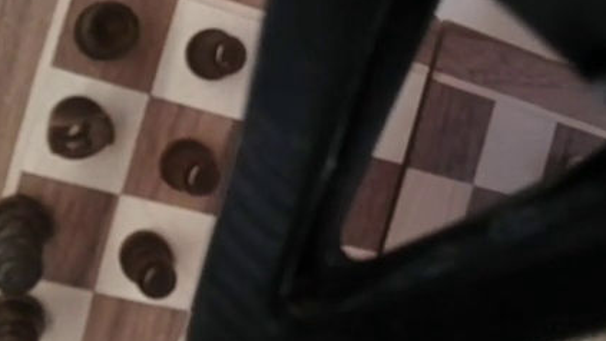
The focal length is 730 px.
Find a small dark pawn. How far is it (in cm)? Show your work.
Position in the image: (82, 131)
Edge pixels: (49, 127), (113, 127)
Apparent size = 113 - 49 = 64 px
Real size ≈ 1.6 cm
Distance = focal length · real size / apparent size = 730 · 1.6 / 64 = 18.2 cm
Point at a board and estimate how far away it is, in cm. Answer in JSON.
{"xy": [489, 116], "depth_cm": 25.3}
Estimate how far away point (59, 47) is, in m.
0.204
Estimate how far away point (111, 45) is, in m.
0.178
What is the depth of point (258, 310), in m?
0.087
